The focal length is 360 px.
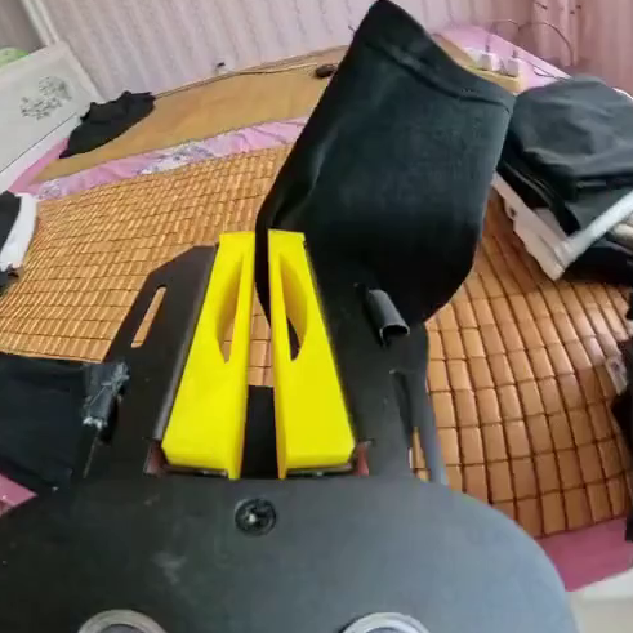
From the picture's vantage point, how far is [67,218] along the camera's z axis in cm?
80.4

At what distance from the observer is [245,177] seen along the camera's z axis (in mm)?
726

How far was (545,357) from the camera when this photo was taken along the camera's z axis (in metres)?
0.355

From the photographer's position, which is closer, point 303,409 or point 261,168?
point 303,409

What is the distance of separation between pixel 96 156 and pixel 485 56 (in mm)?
1374

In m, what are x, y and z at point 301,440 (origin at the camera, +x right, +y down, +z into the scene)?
(-0.002, 0.023, 0.067)

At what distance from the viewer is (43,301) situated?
0.590 m

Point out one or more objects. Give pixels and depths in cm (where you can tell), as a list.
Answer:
- mat (526, 375): 35.0 cm
- pants (397, 169)

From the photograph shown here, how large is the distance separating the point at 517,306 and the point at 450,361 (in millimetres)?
109

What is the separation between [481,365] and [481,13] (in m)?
1.708

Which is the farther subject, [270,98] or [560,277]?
[270,98]

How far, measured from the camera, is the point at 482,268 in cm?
44.6

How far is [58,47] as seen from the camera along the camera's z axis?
119.1 cm

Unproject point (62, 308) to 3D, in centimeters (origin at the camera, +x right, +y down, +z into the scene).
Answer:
(-46.5, 0.6, 56.6)

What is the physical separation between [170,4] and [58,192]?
108.2 cm

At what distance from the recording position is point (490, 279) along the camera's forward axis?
43.4cm

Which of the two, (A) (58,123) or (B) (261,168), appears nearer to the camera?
(B) (261,168)

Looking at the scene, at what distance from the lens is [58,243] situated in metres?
0.727
